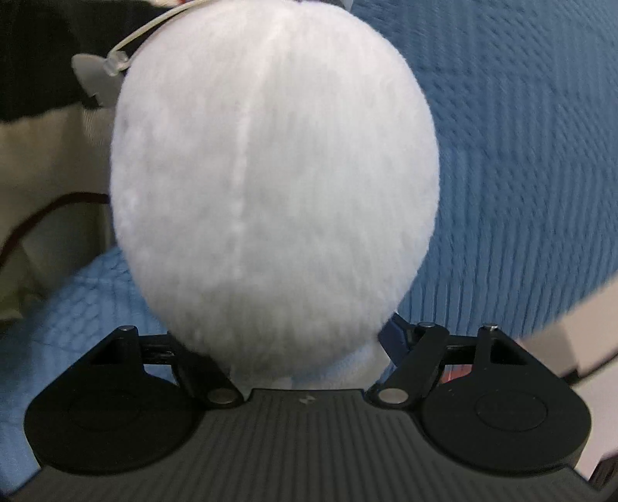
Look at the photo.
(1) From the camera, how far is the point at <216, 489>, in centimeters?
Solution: 3.5
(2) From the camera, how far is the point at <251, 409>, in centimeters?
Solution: 5.8
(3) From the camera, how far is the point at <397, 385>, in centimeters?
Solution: 6.7
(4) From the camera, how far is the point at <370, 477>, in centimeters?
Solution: 3.9
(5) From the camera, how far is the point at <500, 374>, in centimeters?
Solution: 6.2
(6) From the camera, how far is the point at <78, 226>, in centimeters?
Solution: 20.4
